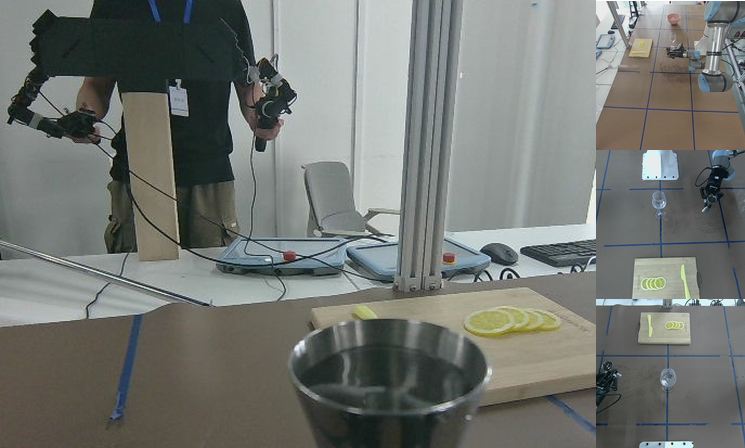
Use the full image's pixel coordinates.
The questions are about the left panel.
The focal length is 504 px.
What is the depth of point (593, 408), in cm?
47.6
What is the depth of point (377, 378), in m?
0.196
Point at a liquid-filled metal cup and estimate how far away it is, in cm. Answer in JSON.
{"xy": [389, 403], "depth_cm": 19.1}
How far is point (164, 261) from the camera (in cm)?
123.0
